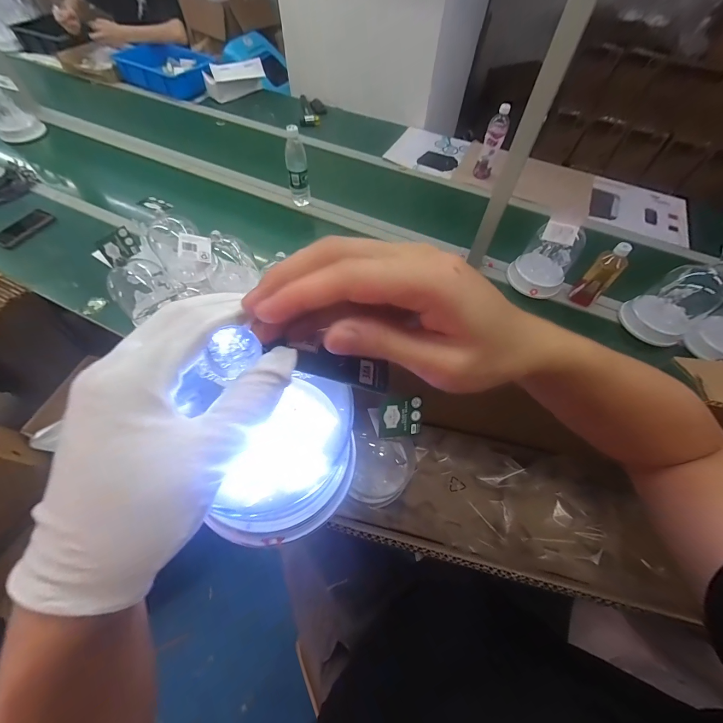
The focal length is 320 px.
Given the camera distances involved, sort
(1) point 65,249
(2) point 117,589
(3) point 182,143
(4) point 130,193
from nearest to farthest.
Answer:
1. (2) point 117,589
2. (1) point 65,249
3. (4) point 130,193
4. (3) point 182,143

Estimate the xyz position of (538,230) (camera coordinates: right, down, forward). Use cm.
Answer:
(46.2, -34.1, 83.1)

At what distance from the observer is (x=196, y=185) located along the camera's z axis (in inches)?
48.11

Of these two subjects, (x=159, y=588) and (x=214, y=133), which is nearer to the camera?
(x=159, y=588)

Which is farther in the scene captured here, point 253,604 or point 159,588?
point 253,604

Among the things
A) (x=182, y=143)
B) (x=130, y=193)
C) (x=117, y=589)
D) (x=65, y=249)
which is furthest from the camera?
(x=182, y=143)

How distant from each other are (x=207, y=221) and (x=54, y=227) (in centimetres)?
48.1

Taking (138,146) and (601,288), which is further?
(138,146)

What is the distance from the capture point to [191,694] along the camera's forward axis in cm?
101.6

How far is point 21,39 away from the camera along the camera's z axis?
1672mm

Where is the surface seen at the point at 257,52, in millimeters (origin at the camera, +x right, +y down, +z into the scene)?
(-573, -1710, 1764)

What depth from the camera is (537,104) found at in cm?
60.5

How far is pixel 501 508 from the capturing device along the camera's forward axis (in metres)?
0.56

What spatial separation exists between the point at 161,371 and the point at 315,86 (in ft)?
5.99

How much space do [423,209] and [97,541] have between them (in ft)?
4.58

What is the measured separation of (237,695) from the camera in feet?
3.45

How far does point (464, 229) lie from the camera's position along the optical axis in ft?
3.98

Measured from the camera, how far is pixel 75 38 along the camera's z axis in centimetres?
155.2

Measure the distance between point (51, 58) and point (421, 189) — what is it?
213.4 cm

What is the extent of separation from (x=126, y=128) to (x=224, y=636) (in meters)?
2.31

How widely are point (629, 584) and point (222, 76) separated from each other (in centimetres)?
207.8

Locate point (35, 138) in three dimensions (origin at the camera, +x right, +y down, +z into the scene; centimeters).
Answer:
(-134.1, -91.8, 131.1)

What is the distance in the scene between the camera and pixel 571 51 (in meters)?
0.53
